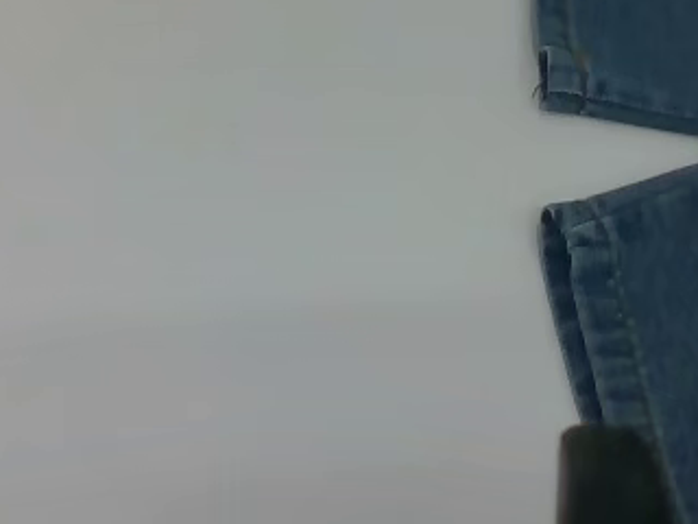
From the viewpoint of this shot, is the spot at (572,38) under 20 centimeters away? no
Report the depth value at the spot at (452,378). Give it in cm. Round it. 48 centimeters
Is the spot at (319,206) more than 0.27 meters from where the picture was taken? yes
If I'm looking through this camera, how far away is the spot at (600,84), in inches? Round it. 22 inches
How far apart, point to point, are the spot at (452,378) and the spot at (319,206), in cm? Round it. 10 centimeters
